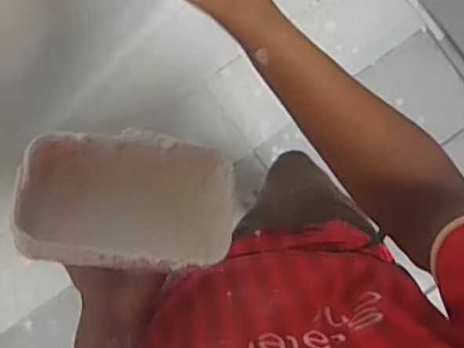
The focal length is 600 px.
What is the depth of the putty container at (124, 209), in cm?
52.1
